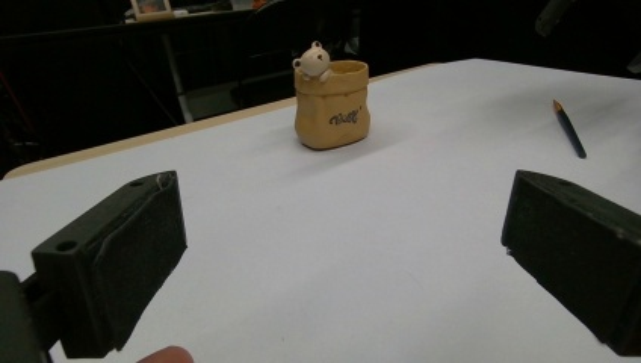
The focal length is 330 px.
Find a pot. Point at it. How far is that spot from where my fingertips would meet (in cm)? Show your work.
Where the fingertips would meet: pixel (349, 187), depth ≈ 11.2 cm
Pot: pixel (330, 106), depth ≈ 32.8 cm
Forward = object depth - fingertip depth = 32.8 - 11.2 = 21.6 cm
Right of the fingertips ≈ 0.0 cm
Down from the fingertips ≈ -7.7 cm
Straight-line distance = sqrt(forward^2 + right^2 + down^2) = sqrt(21.6^2 + 0.0^2 + (-7.7)^2) = 22.9 cm
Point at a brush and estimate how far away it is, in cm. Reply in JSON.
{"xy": [569, 127], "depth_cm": 33.9}
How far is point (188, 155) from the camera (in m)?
0.372
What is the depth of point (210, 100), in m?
1.689
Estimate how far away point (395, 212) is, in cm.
25.1
